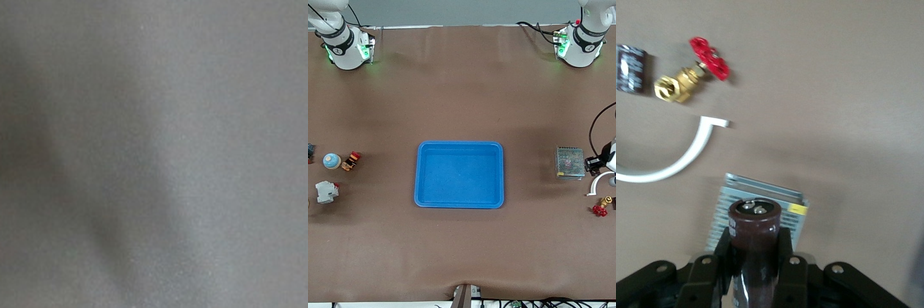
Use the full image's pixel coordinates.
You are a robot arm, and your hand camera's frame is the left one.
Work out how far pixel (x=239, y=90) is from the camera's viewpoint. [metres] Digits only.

0.232

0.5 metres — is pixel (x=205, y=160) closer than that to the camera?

Yes.

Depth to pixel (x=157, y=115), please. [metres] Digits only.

0.228

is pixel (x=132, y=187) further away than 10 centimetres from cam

Yes.

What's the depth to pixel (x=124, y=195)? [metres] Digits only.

0.229

